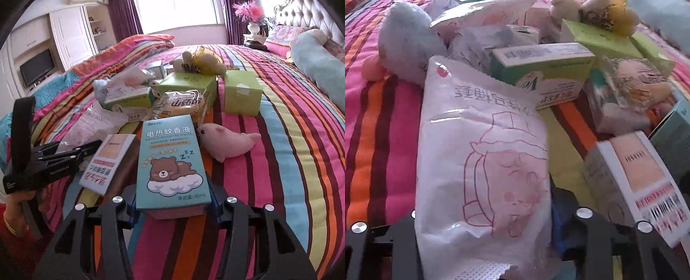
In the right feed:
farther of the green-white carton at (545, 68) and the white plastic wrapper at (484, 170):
The green-white carton
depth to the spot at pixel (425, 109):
9 centimeters
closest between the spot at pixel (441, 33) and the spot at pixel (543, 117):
The spot at pixel (441, 33)
